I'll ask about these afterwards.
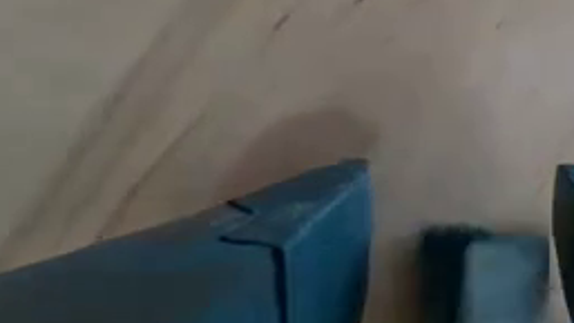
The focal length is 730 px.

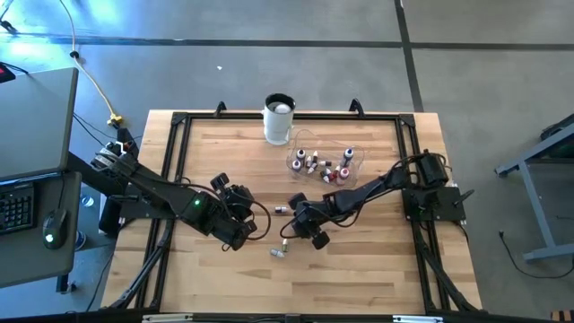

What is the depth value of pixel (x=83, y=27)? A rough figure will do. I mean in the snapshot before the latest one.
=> 113 mm.
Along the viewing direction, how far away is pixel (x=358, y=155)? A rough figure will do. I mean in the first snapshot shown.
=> 115 mm.
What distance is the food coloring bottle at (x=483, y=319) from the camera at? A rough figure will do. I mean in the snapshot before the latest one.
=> 111 mm.
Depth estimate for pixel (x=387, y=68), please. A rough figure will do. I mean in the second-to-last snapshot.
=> 117 mm.
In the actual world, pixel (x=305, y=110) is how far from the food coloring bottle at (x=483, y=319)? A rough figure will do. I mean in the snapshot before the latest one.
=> 43 mm.
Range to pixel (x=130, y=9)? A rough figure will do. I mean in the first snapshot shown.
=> 114 mm.
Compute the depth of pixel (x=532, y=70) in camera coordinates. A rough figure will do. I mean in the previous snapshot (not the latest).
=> 119 mm.
